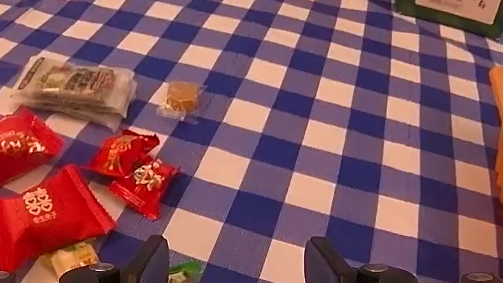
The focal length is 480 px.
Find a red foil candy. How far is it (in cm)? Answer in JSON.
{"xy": [122, 153], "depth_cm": 26.7}
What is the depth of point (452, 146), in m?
0.329
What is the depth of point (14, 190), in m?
0.260
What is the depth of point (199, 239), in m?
0.251
